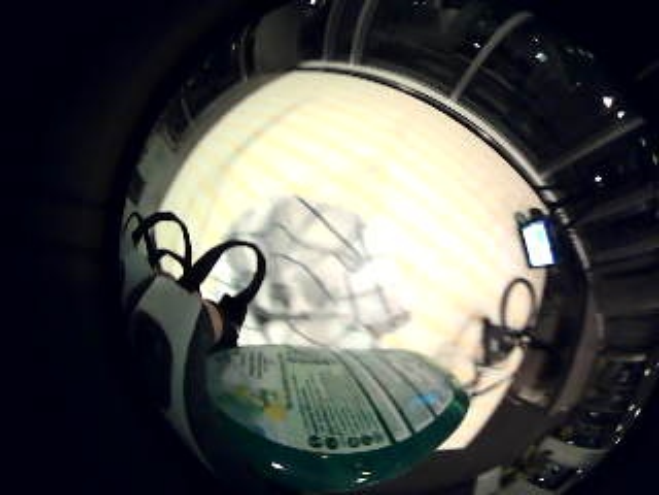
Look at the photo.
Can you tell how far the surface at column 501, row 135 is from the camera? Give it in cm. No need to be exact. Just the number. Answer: 47
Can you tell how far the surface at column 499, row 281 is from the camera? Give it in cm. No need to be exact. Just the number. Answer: 32
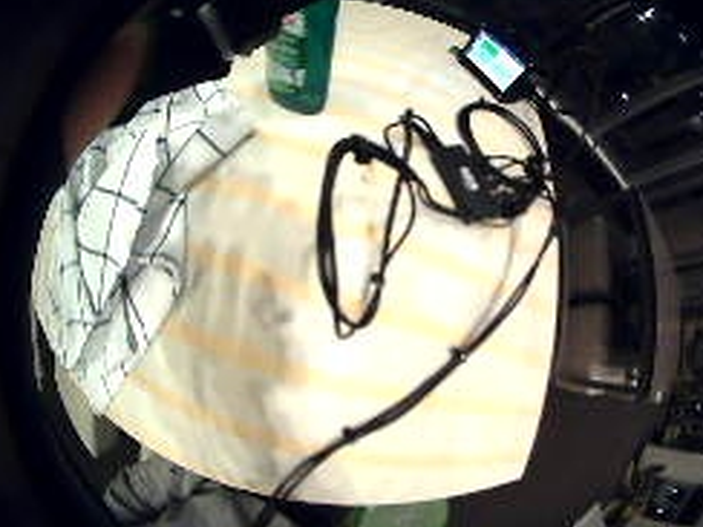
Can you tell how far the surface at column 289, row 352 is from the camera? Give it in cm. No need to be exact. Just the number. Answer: 17
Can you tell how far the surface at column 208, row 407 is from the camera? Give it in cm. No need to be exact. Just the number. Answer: 15
